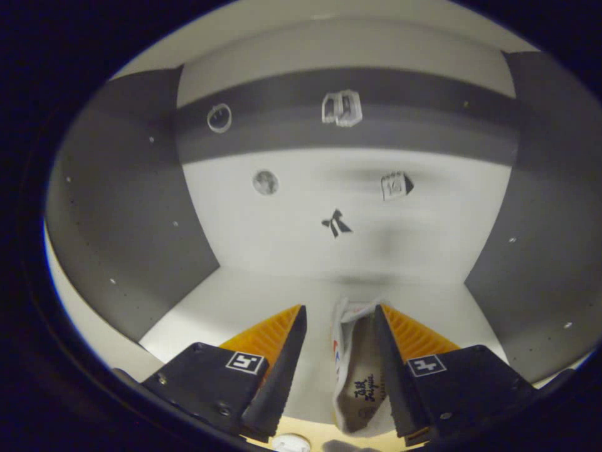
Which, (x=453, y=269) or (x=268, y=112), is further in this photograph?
(x=453, y=269)

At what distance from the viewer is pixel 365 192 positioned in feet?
0.768

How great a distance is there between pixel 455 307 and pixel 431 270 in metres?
0.086

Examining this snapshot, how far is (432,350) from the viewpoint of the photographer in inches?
2.57

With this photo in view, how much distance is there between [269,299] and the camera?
0.315 m

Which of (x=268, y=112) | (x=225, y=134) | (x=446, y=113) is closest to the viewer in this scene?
(x=446, y=113)

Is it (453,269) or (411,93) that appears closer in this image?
(411,93)

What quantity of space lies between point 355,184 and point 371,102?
0.114 m

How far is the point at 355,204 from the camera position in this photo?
24.7 cm

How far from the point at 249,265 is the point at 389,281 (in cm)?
26.2

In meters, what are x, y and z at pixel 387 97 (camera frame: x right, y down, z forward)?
(0.083, -0.159, 0.161)

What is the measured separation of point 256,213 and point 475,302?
1.291 feet

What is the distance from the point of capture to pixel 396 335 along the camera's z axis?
3.50 inches

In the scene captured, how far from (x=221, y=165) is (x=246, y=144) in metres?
0.055

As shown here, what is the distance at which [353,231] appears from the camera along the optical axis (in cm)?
27.1

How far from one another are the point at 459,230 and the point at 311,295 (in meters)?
0.260

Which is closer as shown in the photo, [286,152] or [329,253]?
[286,152]

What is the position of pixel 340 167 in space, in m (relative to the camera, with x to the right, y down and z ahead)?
(0.044, -0.078, 0.226)

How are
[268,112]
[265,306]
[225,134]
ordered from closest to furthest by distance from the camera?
[268,112] < [225,134] < [265,306]

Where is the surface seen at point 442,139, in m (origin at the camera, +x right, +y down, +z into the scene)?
(0.152, -0.114, 0.165)

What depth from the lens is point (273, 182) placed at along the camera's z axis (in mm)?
263

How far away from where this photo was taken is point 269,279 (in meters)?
0.366

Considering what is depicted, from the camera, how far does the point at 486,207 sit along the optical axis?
18.4 cm
